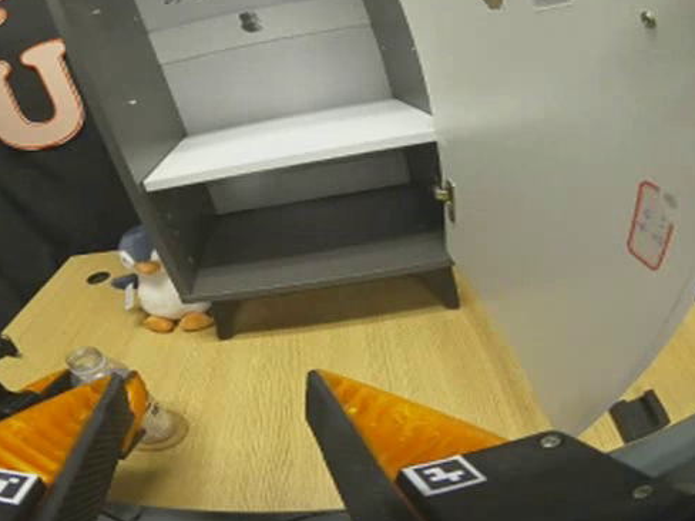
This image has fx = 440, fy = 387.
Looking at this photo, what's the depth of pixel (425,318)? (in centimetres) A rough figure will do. about 62 cm
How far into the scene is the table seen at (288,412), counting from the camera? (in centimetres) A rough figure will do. about 50 cm
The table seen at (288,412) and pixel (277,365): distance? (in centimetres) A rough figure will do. about 9 cm
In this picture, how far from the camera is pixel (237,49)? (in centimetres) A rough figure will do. about 66 cm
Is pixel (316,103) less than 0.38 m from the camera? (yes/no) no
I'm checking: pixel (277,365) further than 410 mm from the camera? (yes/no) yes
